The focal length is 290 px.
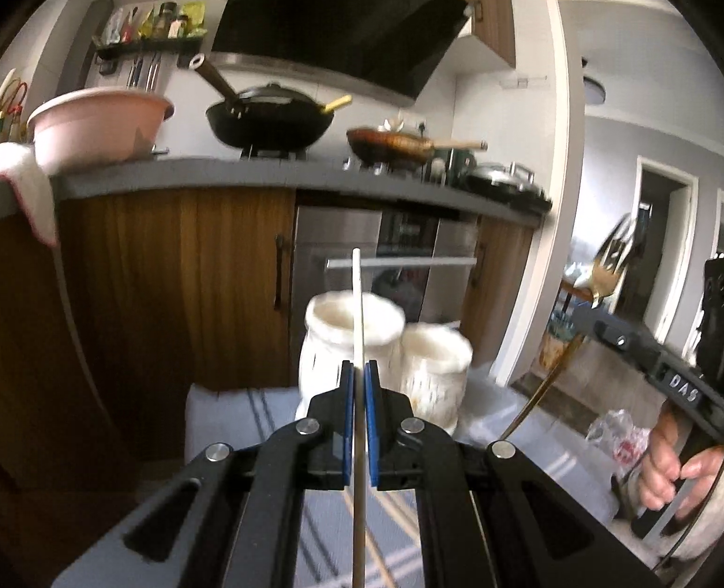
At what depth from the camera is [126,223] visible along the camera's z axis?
1.157 feet

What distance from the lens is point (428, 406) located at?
25.3 cm

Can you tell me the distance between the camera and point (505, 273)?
1041 mm

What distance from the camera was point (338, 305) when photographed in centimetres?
27.1

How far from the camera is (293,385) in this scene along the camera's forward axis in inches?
26.32

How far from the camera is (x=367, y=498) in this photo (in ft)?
0.726

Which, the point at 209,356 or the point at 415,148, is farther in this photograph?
the point at 415,148

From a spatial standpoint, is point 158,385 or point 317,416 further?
point 158,385

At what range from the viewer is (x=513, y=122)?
3.411 feet

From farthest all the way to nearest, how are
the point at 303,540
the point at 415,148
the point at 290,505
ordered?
the point at 415,148 > the point at 303,540 > the point at 290,505

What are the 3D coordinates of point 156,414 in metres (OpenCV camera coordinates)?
(-0.463, 0.270, 0.489)

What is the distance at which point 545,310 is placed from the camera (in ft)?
3.887

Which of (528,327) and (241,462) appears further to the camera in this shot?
(528,327)

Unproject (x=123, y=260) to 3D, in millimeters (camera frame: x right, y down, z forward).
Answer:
(-410, -60, 370)

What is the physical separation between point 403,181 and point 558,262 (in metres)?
0.953

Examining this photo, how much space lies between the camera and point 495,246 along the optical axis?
932 mm

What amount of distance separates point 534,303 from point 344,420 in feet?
4.178

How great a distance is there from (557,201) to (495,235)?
38.5 centimetres

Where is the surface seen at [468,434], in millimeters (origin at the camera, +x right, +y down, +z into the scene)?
(134, 175, 313)

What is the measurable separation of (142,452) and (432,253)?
0.946 m

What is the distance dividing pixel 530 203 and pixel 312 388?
37.75 inches

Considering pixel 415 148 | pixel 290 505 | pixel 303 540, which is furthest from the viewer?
pixel 415 148

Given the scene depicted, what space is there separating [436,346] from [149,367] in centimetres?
54.1
